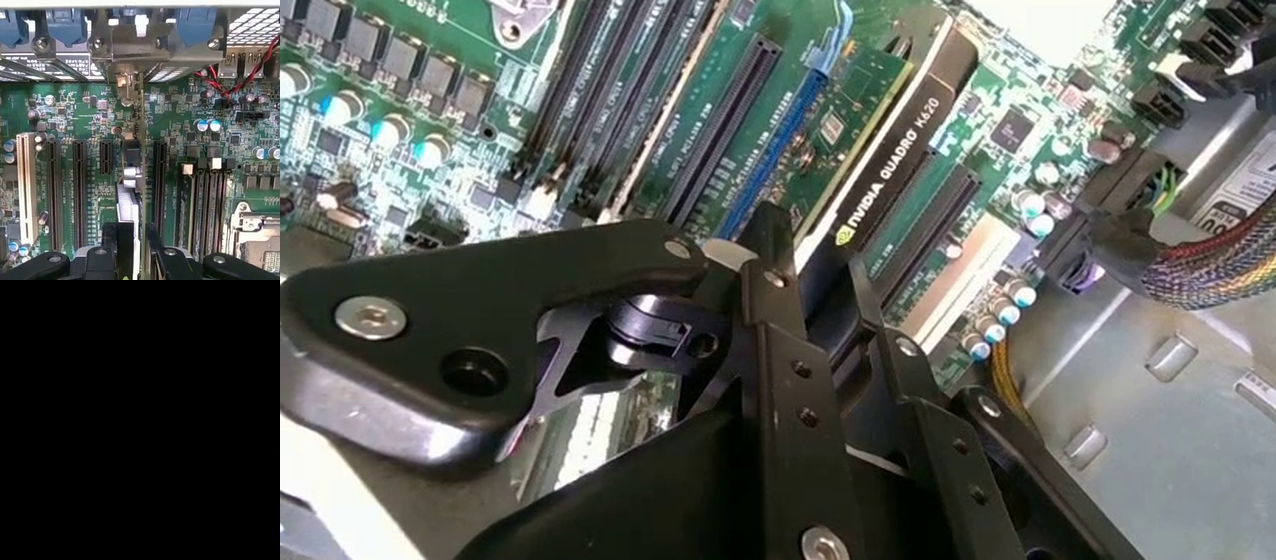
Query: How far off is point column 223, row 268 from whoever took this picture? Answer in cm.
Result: approx. 10.5 centimetres
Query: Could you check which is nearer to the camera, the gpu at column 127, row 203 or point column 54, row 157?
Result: the gpu at column 127, row 203
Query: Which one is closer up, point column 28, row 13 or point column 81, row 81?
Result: point column 28, row 13
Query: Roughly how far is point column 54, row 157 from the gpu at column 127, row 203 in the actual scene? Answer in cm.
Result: approx. 7.8 centimetres
